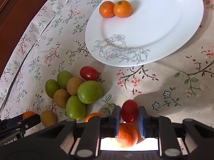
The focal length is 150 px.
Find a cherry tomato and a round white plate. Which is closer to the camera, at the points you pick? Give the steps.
Cherry tomato: at (129, 110), depth ≈ 14.0 cm
Round white plate: at (170, 20), depth ≈ 20.2 cm
Comparison: 14.0 < 20.2
Closer: cherry tomato
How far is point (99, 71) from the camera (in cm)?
21.9
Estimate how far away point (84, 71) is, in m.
0.21
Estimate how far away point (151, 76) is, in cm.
18.3
